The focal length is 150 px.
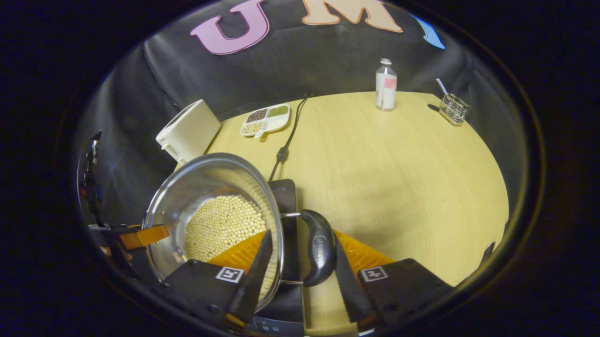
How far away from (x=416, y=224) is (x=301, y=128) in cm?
38.8

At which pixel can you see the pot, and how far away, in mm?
(213, 213), 223 mm

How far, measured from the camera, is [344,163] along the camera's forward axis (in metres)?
0.312

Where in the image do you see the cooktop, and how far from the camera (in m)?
(284,194), 0.231 m

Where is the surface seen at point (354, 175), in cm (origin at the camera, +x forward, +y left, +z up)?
(28.8, -10.8, -0.7)

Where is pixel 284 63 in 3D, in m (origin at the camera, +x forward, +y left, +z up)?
(0.404, 0.055, 0.439)

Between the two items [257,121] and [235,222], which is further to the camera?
[257,121]

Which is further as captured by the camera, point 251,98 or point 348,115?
point 251,98

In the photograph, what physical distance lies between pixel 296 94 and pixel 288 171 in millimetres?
401

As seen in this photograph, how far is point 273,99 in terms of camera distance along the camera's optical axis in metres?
0.550

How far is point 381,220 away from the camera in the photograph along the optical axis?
22.0 cm

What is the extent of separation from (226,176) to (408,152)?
14.70 inches

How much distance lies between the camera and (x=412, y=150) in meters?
0.283

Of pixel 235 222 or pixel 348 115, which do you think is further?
pixel 348 115

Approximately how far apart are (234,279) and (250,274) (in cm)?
1.3

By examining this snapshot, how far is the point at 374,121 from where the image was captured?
1.209 feet

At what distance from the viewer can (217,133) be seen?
53.1 centimetres

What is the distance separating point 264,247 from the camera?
0.109 metres

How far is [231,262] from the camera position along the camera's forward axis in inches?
3.20
